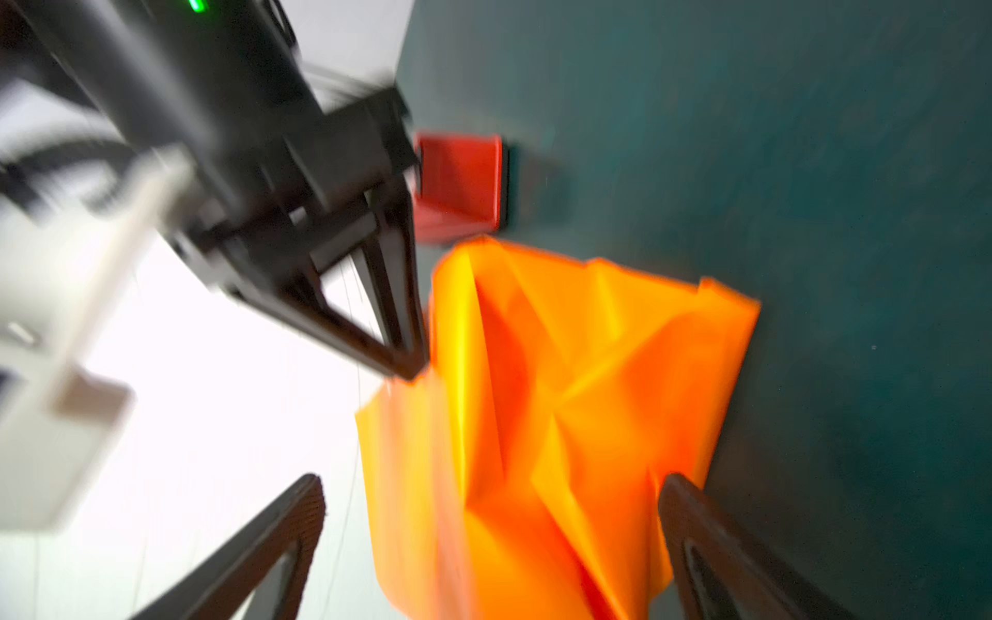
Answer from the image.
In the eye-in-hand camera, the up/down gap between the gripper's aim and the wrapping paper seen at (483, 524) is 2.0 cm down.
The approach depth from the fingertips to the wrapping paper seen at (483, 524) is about 0.6 cm.
